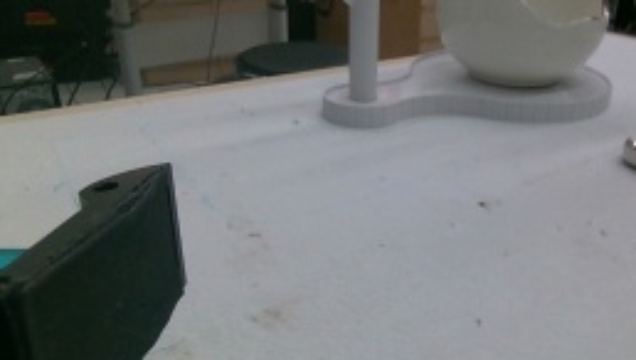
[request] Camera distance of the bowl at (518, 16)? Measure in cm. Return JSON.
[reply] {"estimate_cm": 35.9}
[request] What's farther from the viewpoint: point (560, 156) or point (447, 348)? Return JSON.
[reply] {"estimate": "point (560, 156)"}
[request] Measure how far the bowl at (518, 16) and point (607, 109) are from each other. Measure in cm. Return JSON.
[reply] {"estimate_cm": 11.3}
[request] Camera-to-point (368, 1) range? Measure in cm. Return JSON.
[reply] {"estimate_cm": 35.0}
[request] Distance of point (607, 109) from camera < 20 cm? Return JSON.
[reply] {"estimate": false}
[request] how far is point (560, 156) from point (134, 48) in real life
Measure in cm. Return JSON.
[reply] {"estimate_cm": 171.3}
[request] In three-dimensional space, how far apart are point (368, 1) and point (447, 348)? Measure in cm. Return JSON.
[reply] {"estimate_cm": 24.4}
